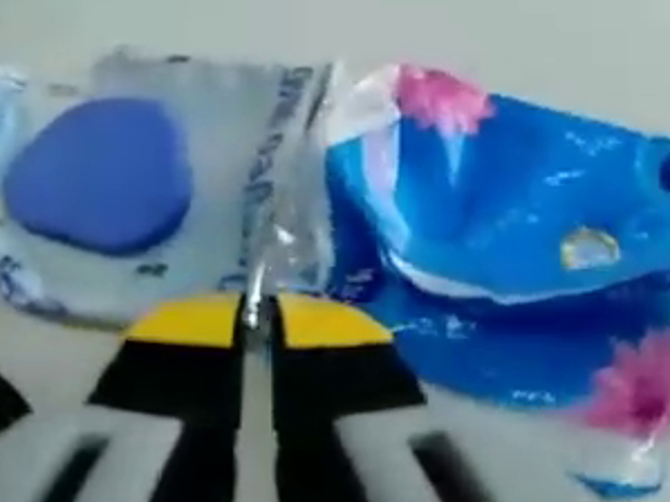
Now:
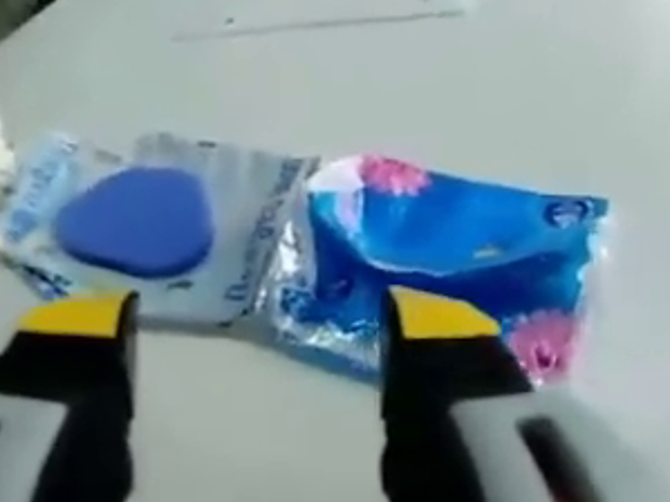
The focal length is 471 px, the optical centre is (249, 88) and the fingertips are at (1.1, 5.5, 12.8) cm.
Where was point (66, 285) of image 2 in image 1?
[13, 270]
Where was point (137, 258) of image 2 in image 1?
[97, 230]
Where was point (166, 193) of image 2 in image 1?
[131, 134]
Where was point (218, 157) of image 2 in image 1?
[194, 76]
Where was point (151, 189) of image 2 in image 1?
[112, 128]
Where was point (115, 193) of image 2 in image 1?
[70, 137]
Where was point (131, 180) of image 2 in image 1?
[88, 117]
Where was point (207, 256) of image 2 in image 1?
[183, 226]
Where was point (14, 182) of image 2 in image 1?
out of view
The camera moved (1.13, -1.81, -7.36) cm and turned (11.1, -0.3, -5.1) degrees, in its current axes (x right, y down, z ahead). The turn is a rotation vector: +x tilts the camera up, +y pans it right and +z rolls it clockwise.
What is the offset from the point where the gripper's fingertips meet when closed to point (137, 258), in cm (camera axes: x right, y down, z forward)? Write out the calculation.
In image 1: (97, 230)
Lens distortion: too large to triangulate
Depth by eye ~ 23.3 cm
Right of the camera ~ -5.9 cm
Down from the camera ~ 9.0 cm
Offset = (right, down, depth) - fingertips = (-5.9, 9.0, 23.3) - (1.1, 5.5, 12.8) = (-7.0, 3.5, 10.5) cm
Is that point where the fingertips would close? no
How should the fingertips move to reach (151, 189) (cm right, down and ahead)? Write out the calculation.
In image 1: (112, 128)
Lens distortion: too large to triangulate
Depth by eye ~ 27.4 cm
Right of the camera ~ -5.9 cm
Down from the camera ~ 6.1 cm
Offset = (right, down, depth) - fingertips = (-5.9, 6.1, 27.4) - (1.1, 5.5, 12.8) = (-7.0, 0.6, 14.6) cm
Is that point where the fingertips would close? no
